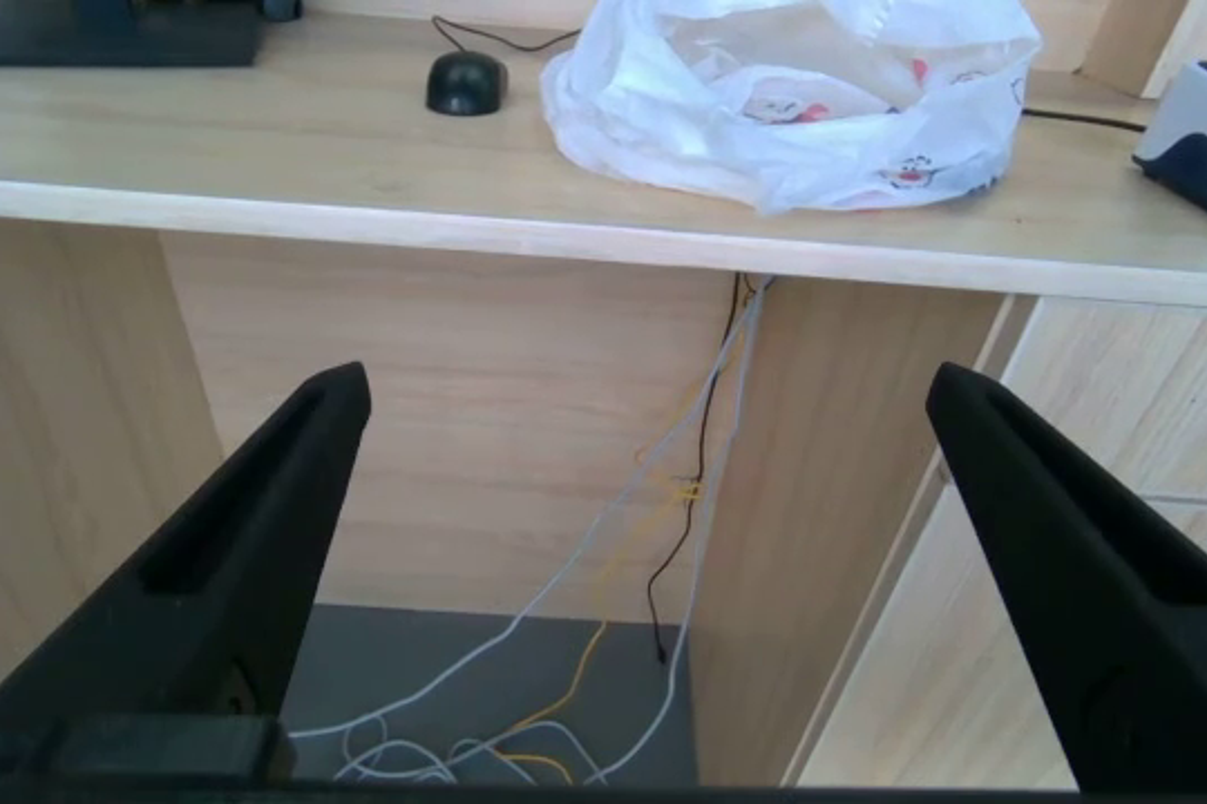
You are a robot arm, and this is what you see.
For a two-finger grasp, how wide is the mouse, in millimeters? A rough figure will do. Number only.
54

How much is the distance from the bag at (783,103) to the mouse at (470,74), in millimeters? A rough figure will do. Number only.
216

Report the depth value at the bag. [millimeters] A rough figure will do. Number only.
501

